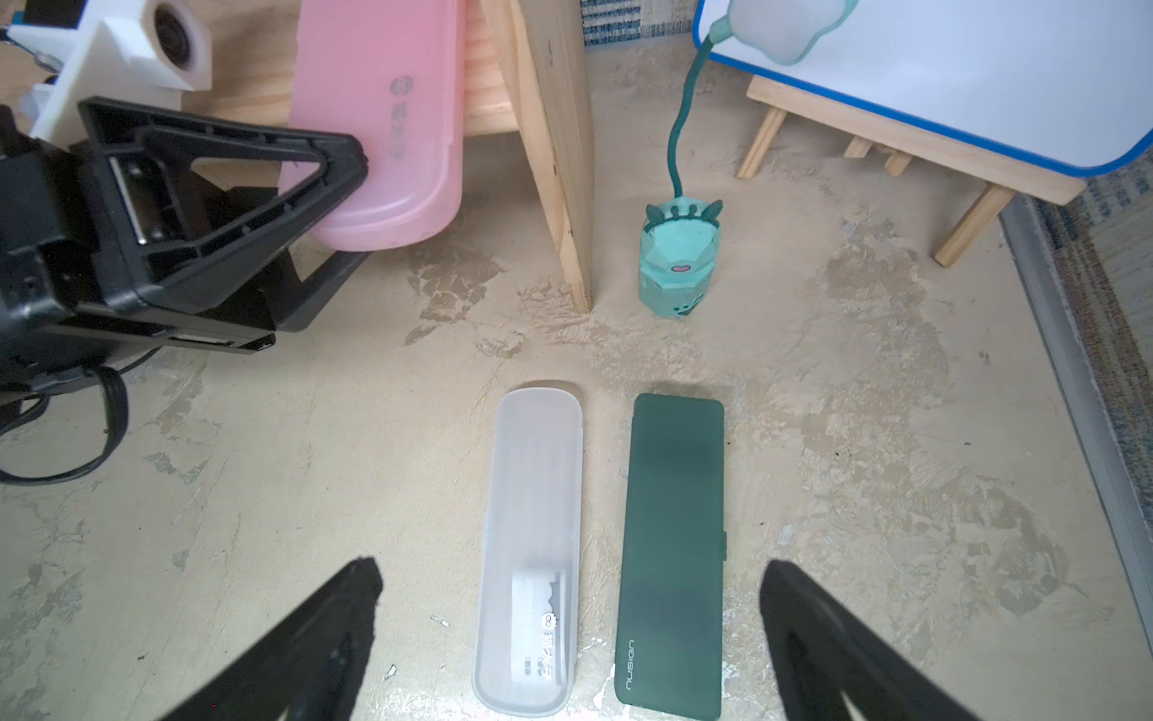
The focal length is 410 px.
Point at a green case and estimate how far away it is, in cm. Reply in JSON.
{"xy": [674, 512], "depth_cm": 29.9}
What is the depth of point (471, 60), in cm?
19.4
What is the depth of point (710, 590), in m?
0.286
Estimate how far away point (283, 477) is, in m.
0.376
